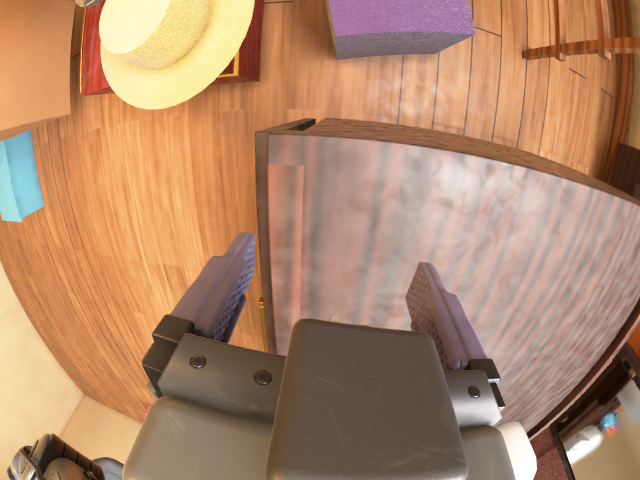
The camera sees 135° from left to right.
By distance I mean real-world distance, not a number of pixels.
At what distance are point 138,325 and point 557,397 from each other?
2.31m

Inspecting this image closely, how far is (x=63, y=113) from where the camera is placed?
66.2 centimetres

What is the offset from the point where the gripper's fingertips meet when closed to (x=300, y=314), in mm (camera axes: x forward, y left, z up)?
(200, 35, -84)

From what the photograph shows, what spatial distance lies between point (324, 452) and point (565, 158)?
1533 mm

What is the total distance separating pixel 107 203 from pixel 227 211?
0.76 m

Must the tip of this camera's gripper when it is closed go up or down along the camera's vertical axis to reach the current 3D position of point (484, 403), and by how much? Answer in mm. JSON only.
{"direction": "down", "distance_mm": 31}

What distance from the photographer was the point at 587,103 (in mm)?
746

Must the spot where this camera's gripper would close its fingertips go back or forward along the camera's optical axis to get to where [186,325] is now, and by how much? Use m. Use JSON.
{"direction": "back", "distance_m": 0.076}

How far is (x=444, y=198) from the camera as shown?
0.891 feet

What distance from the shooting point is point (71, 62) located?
787 millimetres

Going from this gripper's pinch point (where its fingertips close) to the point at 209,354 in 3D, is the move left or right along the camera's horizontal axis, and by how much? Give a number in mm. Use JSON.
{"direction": "left", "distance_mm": 39}

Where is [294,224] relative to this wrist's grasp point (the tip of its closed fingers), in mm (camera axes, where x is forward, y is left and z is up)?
(140, 37, 33)

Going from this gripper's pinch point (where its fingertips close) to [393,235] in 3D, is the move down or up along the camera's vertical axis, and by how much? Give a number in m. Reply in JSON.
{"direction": "up", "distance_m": 0.021}

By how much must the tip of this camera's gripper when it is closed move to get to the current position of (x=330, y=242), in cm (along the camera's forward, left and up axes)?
(14.7, -0.3, 1.4)

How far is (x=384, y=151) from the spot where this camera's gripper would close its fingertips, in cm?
15.3

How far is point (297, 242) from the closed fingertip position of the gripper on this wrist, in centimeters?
15.5

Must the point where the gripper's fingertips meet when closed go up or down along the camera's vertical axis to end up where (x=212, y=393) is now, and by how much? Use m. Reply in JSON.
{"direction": "down", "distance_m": 0.020}

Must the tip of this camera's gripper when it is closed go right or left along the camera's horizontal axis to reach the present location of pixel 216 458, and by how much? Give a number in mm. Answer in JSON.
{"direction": "left", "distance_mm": 30}

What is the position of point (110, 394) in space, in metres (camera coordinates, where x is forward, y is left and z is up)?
(2.423, 2.767, -2.040)

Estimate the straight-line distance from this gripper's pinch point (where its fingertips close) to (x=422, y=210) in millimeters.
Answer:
167
